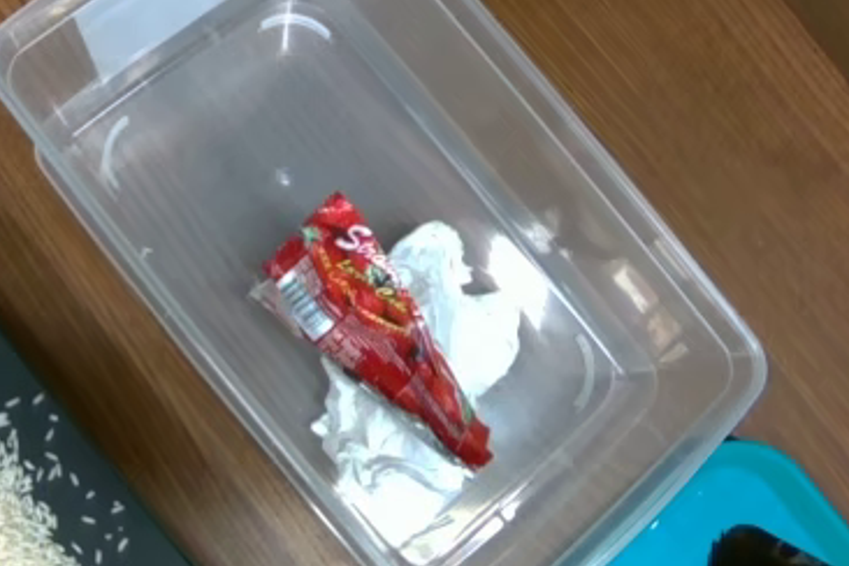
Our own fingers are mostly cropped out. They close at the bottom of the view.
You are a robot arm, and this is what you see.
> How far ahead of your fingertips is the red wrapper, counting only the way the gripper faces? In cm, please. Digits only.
23.1
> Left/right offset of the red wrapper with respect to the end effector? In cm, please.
0.7 to the left
